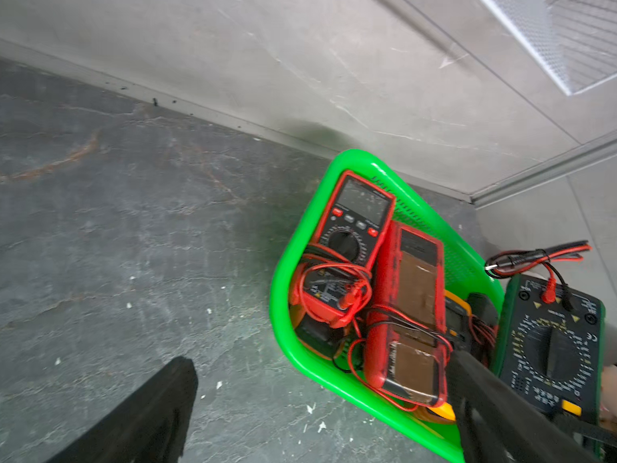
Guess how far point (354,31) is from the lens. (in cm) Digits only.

28.9

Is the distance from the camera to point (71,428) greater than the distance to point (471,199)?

no

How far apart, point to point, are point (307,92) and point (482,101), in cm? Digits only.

27.1

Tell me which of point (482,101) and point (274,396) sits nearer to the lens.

point (274,396)

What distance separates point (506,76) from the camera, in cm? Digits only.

35.5

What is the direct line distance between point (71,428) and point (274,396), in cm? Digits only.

17.1

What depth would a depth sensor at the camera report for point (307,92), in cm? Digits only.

36.6

